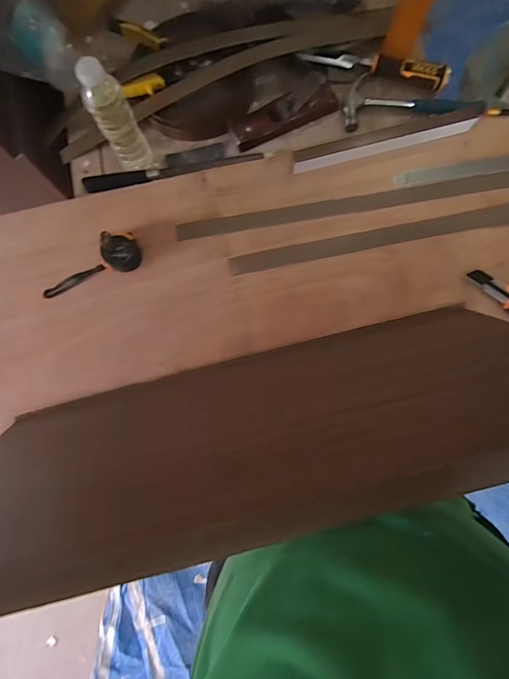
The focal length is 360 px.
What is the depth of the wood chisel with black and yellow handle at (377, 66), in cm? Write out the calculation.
Opposite edges: (297, 54), (445, 85)
Real size ≈ 26.5 cm
Apparent size = sqrt((445 - 297)^2 + (85 - 54)^2) = 151 px
Depth = focal length * real size / apparent size = 360 * 26.5 / 151 = 63.2 cm
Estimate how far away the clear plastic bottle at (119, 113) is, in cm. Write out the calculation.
Opposite edges: (83, 56), (138, 170)
Real size ≈ 18.9 cm
Apparent size = sqrt((138 - 83)^2 + (170 - 56)^2) = 127 px
Depth = focal length * real size / apparent size = 360 * 18.9 / 127 = 53.6 cm
